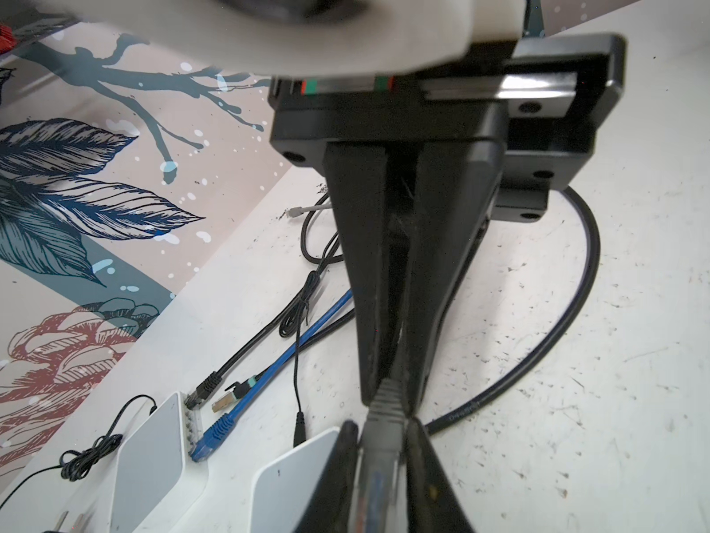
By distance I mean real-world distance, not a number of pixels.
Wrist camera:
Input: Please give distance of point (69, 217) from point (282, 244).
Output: 34.1 cm
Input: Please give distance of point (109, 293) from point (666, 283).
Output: 69.7 cm
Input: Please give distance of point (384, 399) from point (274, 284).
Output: 31.7 cm
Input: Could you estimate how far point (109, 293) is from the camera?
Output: 53.8 cm
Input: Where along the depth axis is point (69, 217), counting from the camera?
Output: 50.5 cm
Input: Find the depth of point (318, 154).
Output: 10.0 cm
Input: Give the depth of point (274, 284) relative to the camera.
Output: 39.3 cm
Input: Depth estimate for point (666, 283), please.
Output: 15.1 cm
